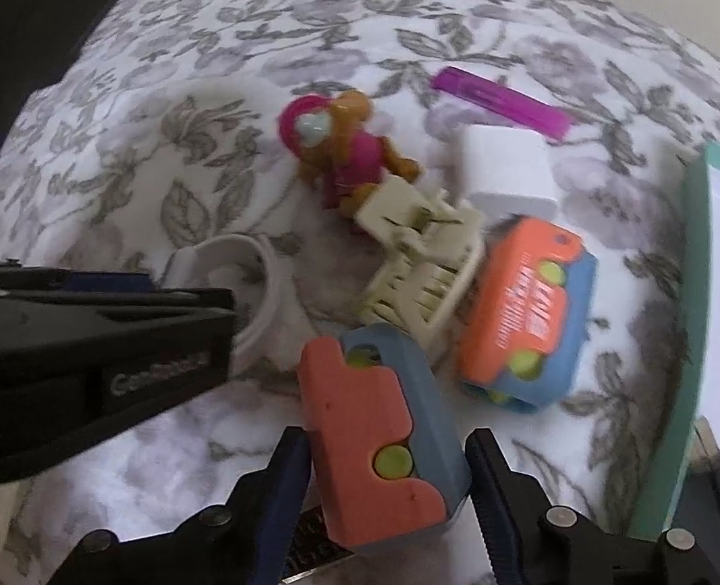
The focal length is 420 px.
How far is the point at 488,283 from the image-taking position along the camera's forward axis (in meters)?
0.141

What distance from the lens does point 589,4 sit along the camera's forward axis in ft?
0.907

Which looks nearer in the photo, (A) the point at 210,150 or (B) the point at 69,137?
(A) the point at 210,150

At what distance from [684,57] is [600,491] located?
35.8 cm

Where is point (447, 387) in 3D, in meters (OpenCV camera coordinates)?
(0.031, 0.034, 0.143)

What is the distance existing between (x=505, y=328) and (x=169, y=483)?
0.450 ft

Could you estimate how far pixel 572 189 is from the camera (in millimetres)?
177

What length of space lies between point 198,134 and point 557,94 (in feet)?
0.717

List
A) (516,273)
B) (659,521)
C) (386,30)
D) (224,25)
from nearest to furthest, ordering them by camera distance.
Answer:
(659,521) < (516,273) < (386,30) < (224,25)

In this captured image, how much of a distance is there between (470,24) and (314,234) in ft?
0.717

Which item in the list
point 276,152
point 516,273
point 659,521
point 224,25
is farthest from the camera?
point 224,25

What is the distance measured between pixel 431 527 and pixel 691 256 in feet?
0.519

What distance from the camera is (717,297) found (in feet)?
0.457

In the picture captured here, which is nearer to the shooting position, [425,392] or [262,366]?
[425,392]

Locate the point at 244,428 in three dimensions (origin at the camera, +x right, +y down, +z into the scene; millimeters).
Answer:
(-44, 50, 145)

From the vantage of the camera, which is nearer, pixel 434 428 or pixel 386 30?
pixel 434 428

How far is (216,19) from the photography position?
32.3 centimetres

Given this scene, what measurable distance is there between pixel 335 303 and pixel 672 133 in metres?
0.229

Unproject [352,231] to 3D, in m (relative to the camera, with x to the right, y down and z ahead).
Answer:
(-0.003, -0.026, 0.177)

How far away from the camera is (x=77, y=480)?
5.54 inches

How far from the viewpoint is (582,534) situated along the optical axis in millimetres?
63

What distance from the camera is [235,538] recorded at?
2.75 inches

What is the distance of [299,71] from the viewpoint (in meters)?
0.246
